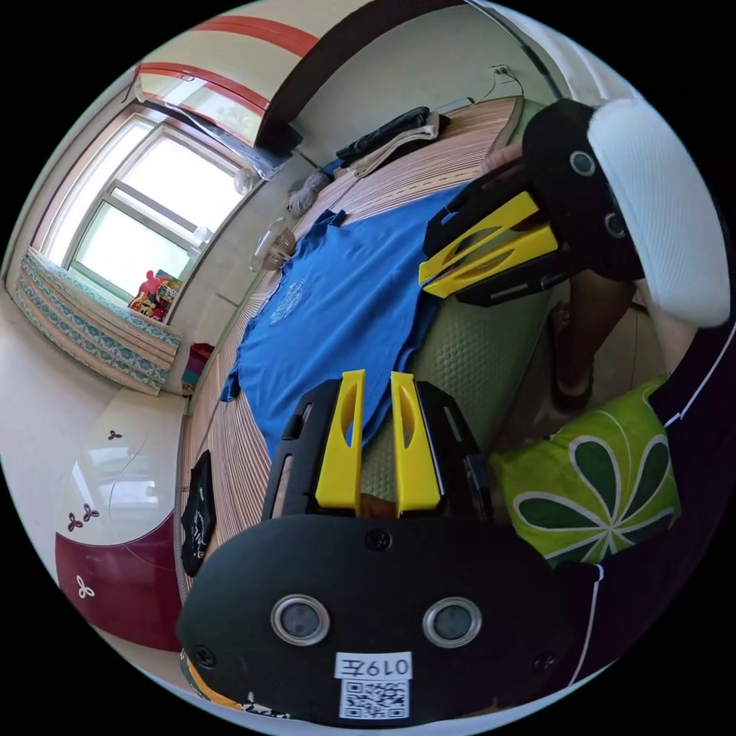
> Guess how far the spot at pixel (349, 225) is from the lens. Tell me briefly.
Approximately 0.703 m.
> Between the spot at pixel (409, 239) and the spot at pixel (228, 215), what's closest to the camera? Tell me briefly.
The spot at pixel (409, 239), I think.
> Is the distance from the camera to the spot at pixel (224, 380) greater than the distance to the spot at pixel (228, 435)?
yes
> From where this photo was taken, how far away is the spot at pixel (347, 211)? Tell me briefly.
Close to 0.845 m.
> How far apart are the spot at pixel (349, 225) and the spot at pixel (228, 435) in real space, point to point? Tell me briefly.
Roughly 0.967 m in a straight line.
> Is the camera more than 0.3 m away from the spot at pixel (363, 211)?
yes
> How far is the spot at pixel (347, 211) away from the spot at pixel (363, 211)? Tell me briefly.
Roughly 0.206 m in a straight line.
